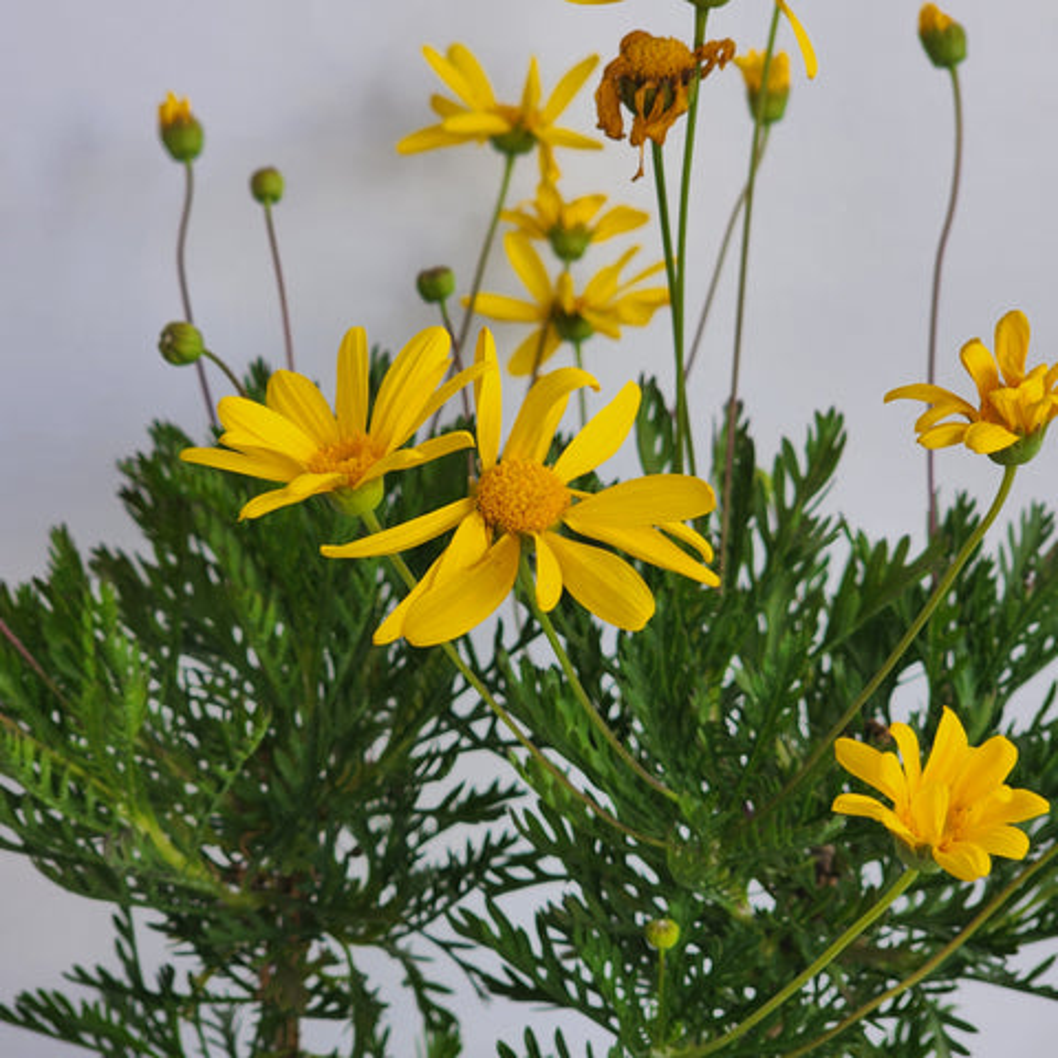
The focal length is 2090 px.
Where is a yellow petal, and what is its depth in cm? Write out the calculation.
Position in the image: (353, 382)
Endpoints: (351, 435), (355, 327)
Apparent span = √((355 − 351)² + (435 − 327)²) = 108 px
Actual span ≈ 1.5 cm
Depth = focal length × actual span ÷ apparent span = 2090 × 1.5 ÷ 108 = 29.0 cm
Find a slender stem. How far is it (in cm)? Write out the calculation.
Position in the image: (739, 300)
Endpoints: (721, 587), (774, 9)
Apparent span = √((774 − 721)² + (587 − 9)²) = 580 px
Actual span ≈ 9.3 cm
Depth = focal length × actual span ÷ apparent span = 2090 × 9.3 ÷ 580 = 33.5 cm
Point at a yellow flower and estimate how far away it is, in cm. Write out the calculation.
Position in the image: (538, 521)
Endpoints: (322, 552), (702, 481)
Apparent span = √((702 − 322)² + (552 − 481)²) = 387 px
Actual span ≈ 4.9 cm
Depth = focal length × actual span ÷ apparent span = 2090 × 4.9 ÷ 387 = 26.5 cm
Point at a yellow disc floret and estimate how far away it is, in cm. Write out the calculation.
Position in the image: (521, 497)
Endpoints: (477, 494), (569, 501)
Apparent span = √((569 − 477)² + (501 − 494)²) = 92 px
Actual span ≈ 1.2 cm
Depth = focal length × actual span ÷ apparent span = 2090 × 1.2 ÷ 92 = 27.3 cm
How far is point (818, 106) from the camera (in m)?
0.448
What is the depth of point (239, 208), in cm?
44.7
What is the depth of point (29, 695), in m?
0.355
